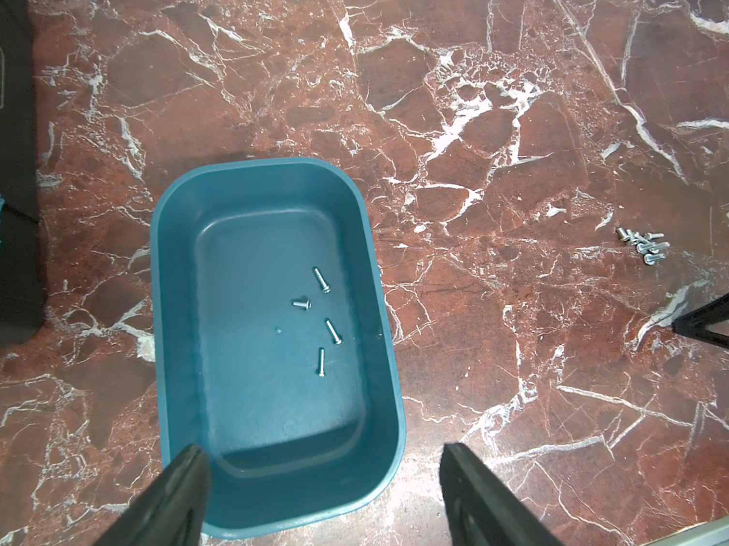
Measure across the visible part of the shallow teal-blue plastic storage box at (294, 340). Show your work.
True size ≈ 16.5 cm
Endpoints: (156, 363), (388, 325)
Size in pixels = √((388 - 156)² + (363 - 325)²) = 235 px
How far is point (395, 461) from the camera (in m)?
0.222
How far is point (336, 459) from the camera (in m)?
0.272
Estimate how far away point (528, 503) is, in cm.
29.0
